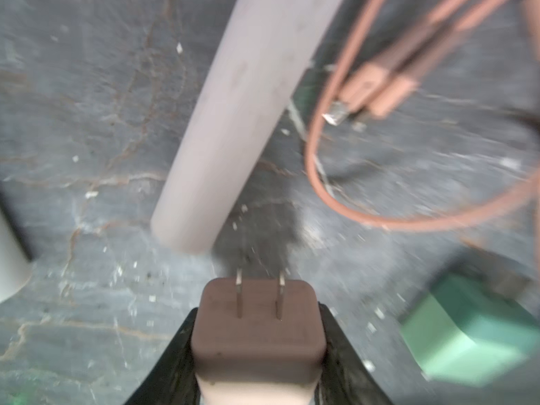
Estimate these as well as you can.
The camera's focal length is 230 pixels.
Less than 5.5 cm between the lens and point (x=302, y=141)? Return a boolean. false
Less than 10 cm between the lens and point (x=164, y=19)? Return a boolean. true
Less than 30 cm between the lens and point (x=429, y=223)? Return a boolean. true
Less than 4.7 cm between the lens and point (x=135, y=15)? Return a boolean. false
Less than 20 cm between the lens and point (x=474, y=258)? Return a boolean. true
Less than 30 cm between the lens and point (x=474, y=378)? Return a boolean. true
